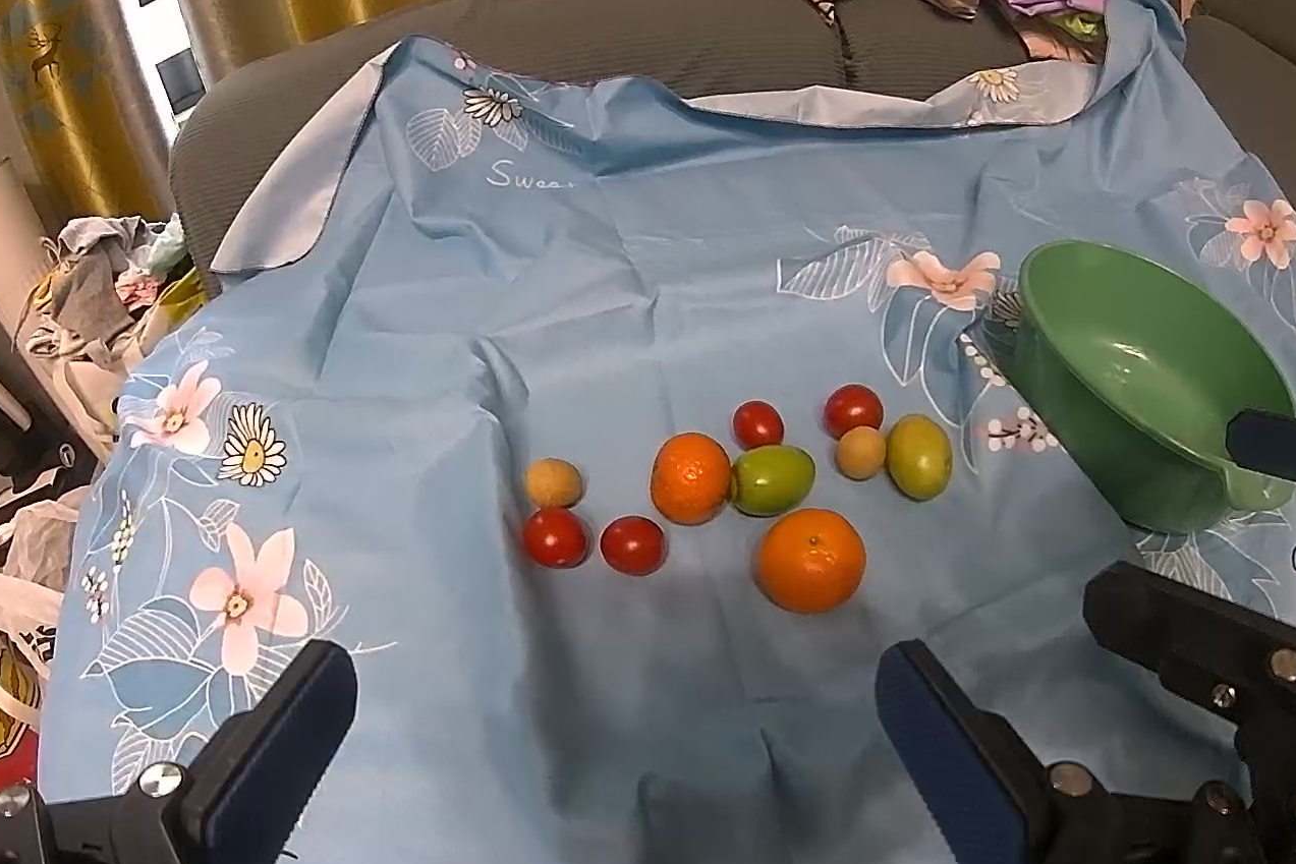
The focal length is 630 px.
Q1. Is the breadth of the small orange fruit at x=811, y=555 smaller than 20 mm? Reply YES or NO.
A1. NO

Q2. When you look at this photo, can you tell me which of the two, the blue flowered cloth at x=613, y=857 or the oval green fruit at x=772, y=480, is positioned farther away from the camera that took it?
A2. The oval green fruit sits farther back.

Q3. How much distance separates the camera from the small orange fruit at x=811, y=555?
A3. It's about 243 mm away.

